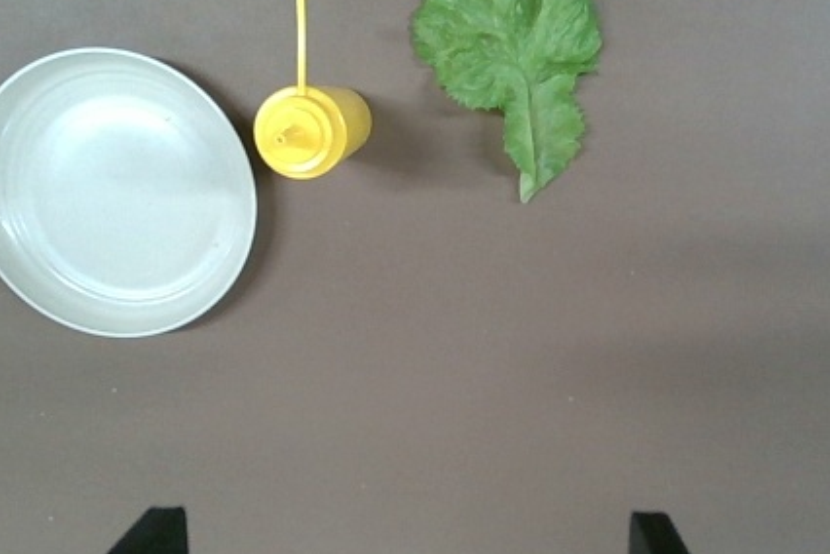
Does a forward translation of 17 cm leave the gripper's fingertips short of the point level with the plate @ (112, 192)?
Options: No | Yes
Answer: Yes
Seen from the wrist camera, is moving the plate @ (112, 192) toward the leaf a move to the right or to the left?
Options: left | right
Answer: right
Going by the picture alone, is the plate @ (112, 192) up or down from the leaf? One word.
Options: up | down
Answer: down
